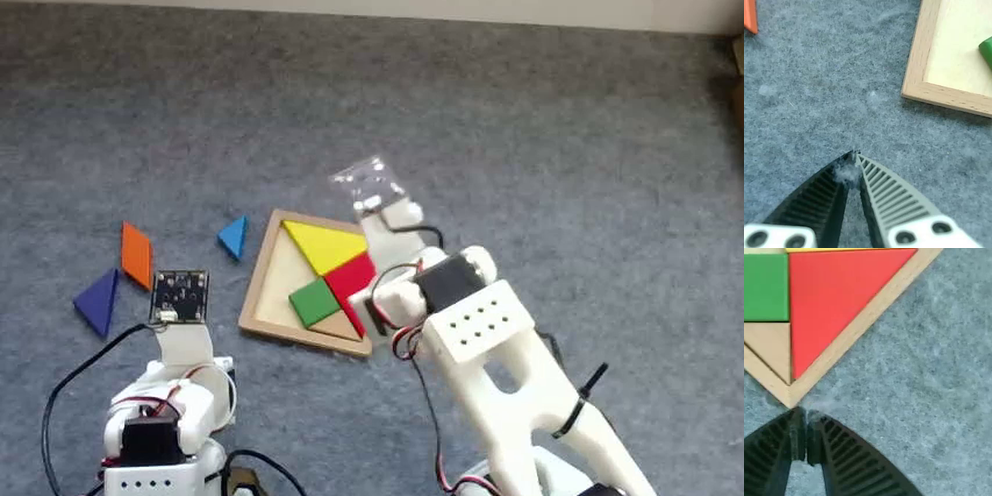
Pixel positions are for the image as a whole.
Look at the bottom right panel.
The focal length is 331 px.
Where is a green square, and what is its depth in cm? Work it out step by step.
Location: (755, 287)
Opposite edges: (755, 254), (755, 321)
Size in the image = 321 - 254 = 67 px
Real size ≈ 3.5 cm
Depth = focal length * real size / size in the image = 331 * 3.5 / 67 = 17.3 cm
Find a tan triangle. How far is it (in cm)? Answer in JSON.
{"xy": [768, 343], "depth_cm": 18.3}
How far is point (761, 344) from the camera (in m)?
0.18
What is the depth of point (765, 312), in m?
0.18
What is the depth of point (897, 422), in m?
0.20
